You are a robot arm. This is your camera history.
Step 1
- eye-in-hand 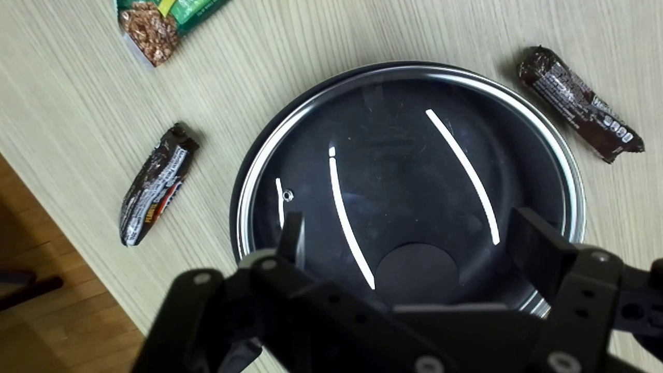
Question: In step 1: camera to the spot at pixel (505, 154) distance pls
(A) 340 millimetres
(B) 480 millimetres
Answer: A

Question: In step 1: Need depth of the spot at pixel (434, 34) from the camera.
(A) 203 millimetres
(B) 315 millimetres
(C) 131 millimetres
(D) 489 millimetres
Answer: B

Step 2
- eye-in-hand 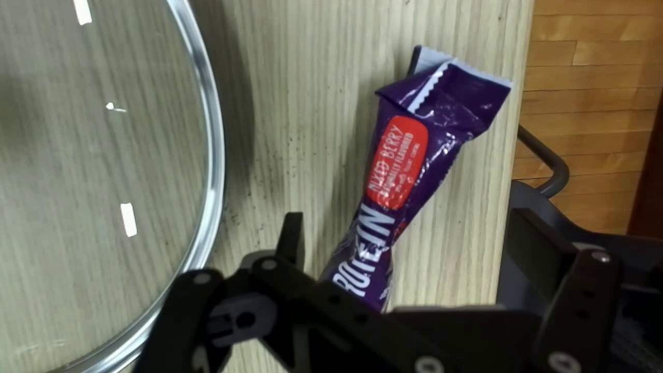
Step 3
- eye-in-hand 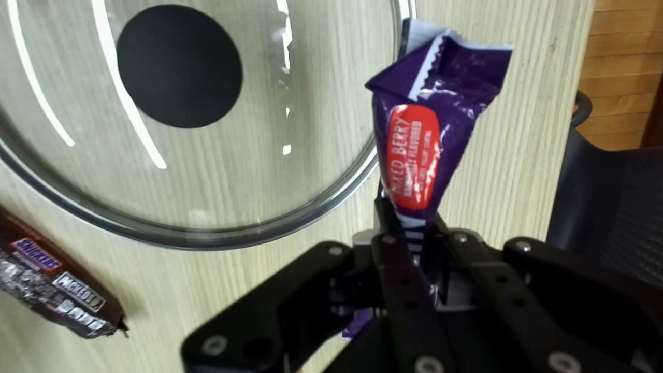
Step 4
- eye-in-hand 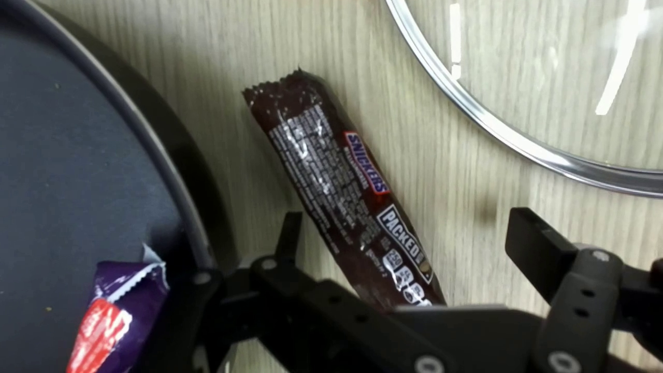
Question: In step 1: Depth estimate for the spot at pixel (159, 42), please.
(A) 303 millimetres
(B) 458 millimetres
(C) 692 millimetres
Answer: A

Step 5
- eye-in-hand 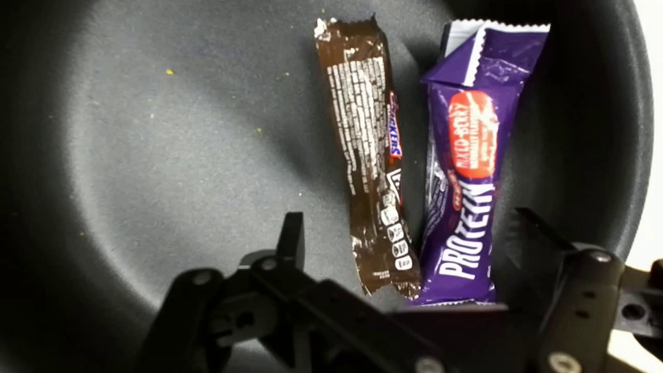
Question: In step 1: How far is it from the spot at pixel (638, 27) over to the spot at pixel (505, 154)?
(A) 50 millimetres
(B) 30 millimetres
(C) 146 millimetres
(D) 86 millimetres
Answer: C

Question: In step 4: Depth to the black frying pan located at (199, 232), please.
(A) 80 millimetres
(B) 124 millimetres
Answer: B

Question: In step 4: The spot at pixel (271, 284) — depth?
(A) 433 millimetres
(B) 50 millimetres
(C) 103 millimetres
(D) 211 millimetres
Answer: C

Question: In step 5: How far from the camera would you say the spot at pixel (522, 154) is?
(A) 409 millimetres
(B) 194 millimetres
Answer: B

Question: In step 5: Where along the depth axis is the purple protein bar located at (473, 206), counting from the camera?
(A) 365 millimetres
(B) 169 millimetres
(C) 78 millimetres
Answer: B

